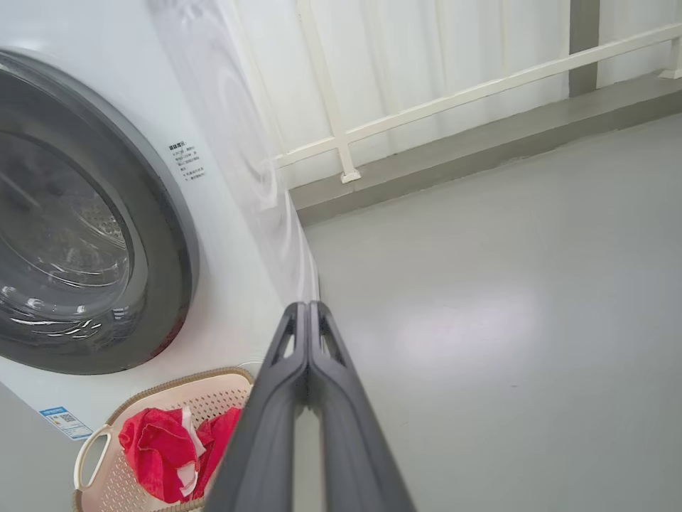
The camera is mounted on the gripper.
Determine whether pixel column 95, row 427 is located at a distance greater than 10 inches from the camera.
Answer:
yes
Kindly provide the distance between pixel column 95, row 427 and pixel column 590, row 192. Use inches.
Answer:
47
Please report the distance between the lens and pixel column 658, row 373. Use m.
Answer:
0.50
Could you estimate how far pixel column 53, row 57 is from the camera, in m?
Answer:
0.32
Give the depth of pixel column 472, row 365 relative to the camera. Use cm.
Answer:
58
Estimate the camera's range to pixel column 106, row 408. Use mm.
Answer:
594
